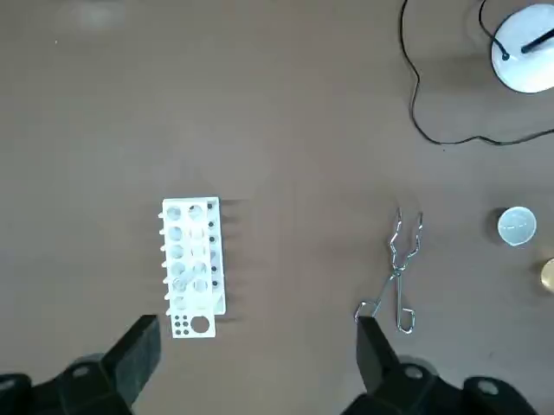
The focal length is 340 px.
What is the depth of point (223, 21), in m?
0.575
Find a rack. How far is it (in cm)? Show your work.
Location: (192, 267)
Edges: (188, 198), (197, 337)
Apparent span = √((197 - 188)² + (337 - 198)²) = 139 px
True span ≈ 22.7 cm
Distance = focal length × true span / apparent span = 340 × 22.7 / 139 = 55.5 cm
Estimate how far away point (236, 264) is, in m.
0.623
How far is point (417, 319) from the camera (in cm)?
62.6
